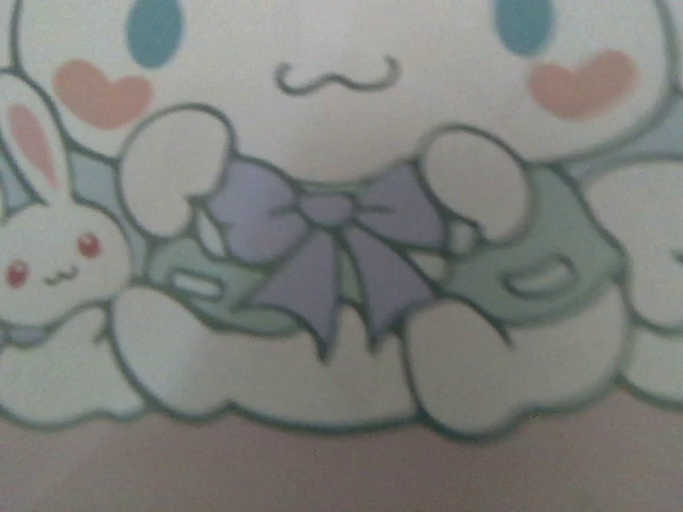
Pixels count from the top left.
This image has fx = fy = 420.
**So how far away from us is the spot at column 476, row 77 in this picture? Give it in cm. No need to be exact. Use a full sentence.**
The camera is separated from the spot at column 476, row 77 by 12 centimeters.

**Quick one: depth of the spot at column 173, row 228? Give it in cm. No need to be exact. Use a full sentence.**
The estimated depth of the spot at column 173, row 228 from the camera is 11 centimeters.

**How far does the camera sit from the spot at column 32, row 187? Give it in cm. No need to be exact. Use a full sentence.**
In camera coordinates, the spot at column 32, row 187 has a depth of 12 centimeters.

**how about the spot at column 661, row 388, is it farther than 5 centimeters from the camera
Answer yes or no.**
Yes.

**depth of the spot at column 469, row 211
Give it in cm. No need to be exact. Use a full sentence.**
Along the camera's viewing axis, the spot at column 469, row 211 is 11 centimeters out.

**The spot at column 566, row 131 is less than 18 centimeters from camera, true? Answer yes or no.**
Yes.

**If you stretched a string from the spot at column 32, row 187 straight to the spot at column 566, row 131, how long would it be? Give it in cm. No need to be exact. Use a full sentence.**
The 3D distance between the spot at column 32, row 187 and the spot at column 566, row 131 comes to 15 centimeters.

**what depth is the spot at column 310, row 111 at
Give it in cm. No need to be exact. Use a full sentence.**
The spot at column 310, row 111 sits 12 centimeters from the camera.

